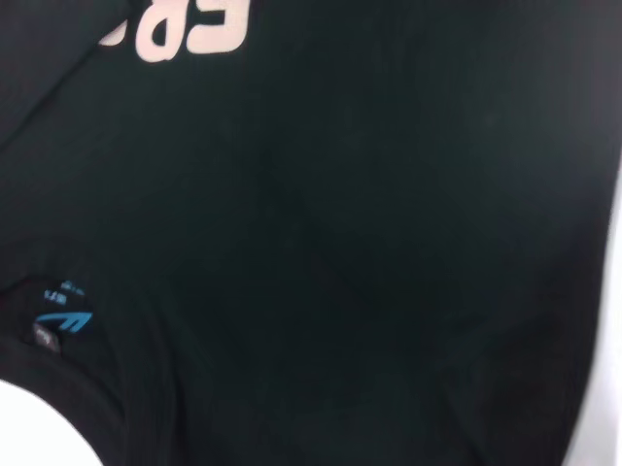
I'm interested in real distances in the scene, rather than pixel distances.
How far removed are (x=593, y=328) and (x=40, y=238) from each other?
10.83 inches

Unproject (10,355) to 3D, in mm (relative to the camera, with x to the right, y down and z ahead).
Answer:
(-167, 66, 324)

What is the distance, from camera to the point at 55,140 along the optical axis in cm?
32.7

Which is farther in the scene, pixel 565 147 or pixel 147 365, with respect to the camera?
pixel 147 365

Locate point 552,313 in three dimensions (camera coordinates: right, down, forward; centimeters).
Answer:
(7.7, 2.6, 19.5)

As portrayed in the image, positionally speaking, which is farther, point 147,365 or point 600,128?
point 147,365

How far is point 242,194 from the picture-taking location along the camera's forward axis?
0.860 feet

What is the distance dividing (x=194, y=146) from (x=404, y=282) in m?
0.12

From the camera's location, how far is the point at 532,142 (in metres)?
0.20

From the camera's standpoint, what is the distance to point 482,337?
20.5cm

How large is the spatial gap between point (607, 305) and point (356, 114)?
0.12 meters

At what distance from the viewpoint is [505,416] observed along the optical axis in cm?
19.9

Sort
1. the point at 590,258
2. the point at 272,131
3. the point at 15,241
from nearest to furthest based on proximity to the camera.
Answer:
the point at 590,258
the point at 272,131
the point at 15,241

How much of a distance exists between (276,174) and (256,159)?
1.3 cm

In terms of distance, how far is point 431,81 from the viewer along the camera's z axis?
0.23 m

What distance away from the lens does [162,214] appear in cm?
28.4

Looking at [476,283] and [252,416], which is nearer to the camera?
[476,283]

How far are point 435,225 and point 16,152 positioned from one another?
0.834 feet

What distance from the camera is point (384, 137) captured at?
232mm

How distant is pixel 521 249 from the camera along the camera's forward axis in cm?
20.2

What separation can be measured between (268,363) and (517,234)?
4.42 inches

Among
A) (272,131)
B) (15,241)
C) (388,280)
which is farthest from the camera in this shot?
(15,241)

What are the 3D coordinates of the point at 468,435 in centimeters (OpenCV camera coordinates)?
(5.2, 6.9, 20.4)
